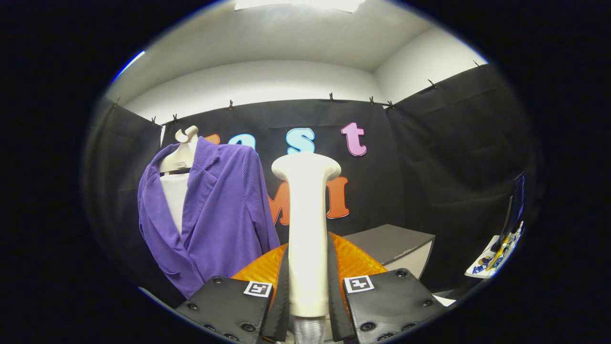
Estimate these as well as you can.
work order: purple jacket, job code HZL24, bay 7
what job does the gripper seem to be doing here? steaming a purple jacket
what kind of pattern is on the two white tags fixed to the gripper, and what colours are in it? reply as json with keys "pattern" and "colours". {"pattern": "square fiducial marker", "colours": ["black", "white"]}
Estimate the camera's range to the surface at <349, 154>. 110.3 cm
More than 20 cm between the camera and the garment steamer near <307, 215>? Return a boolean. false
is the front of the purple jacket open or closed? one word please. open
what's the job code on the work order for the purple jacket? HZL24
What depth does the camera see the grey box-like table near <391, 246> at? 47.6 cm
